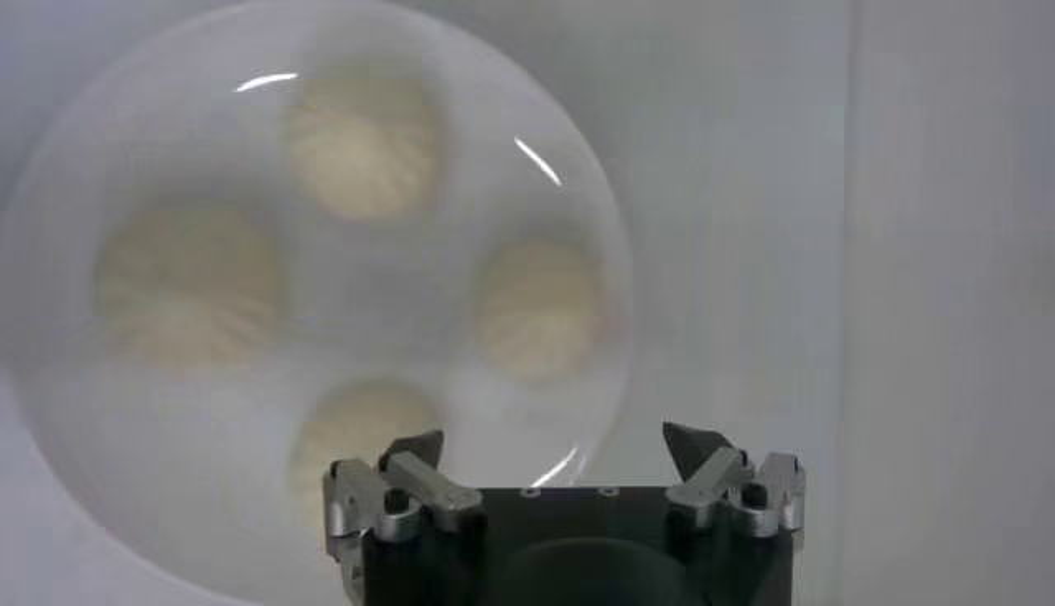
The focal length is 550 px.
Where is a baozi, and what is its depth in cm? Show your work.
Position in the image: (543, 303)
Edge pixels: (533, 384), (546, 243)
Size in the image = sqrt((546 - 533)^2 + (384 - 243)^2) = 142 px
True size ≈ 8.7 cm
Distance from the camera = focal length * true size / size in the image = 550 * 8.7 / 142 = 33.7 cm
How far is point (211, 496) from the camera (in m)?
0.275
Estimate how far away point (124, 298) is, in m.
0.256
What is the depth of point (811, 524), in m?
0.443
